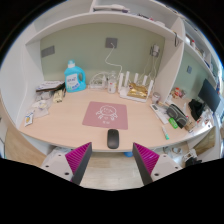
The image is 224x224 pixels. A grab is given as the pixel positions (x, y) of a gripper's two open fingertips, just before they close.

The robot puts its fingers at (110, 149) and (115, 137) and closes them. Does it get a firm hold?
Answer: No

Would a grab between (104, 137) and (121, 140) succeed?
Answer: Yes

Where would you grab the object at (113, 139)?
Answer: [[104, 138], [120, 139]]

